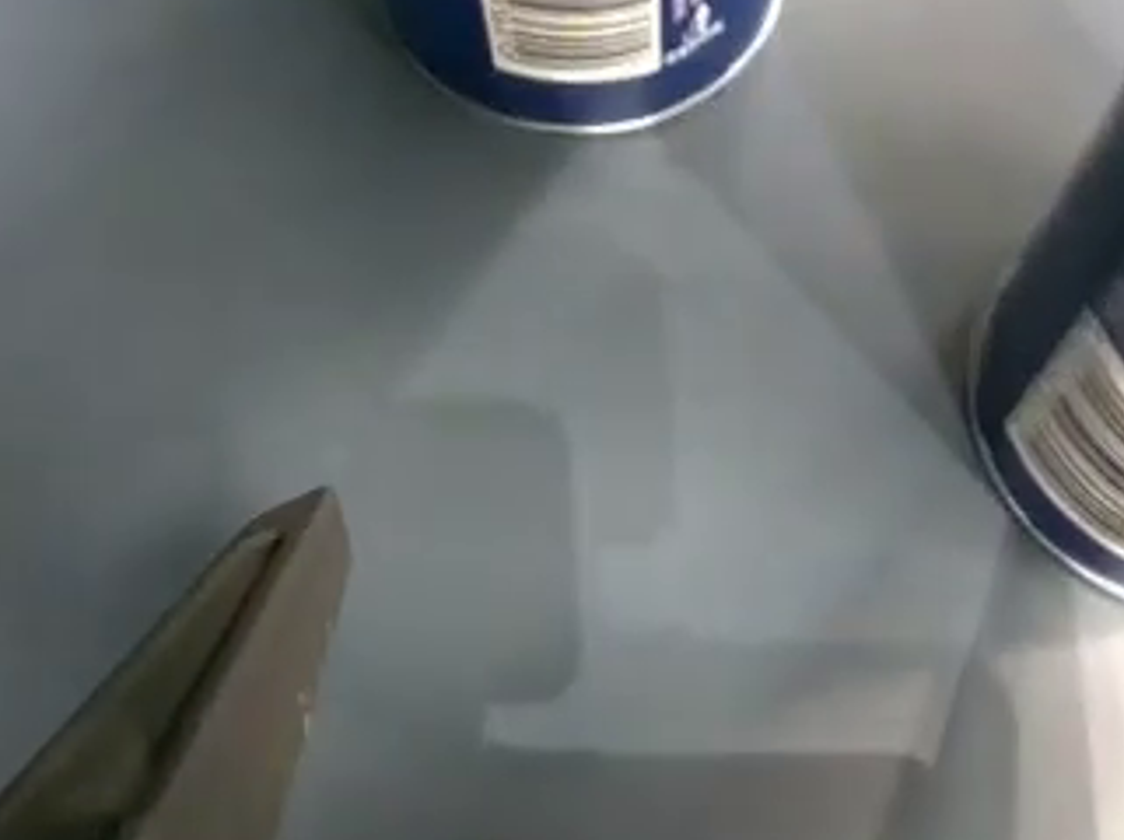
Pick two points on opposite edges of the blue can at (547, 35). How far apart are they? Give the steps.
Physical size ≈ 5.8 cm
Opposite edges: (400, 35), (765, 35)
Apparent size = 765 - 400 = 365 px
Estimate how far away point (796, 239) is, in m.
0.19
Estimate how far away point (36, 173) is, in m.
0.19
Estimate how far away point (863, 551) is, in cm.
17.5
